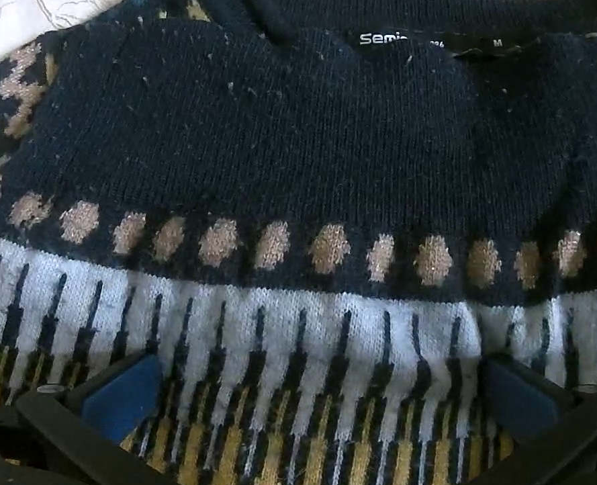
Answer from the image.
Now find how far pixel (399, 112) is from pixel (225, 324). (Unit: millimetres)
74 mm
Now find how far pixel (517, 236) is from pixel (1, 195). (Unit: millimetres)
150 mm
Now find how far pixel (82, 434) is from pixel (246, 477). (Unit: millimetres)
51 mm
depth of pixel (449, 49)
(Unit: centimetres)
14.6 cm
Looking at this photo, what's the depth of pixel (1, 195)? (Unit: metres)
0.135 m
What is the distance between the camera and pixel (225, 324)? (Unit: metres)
0.123 m
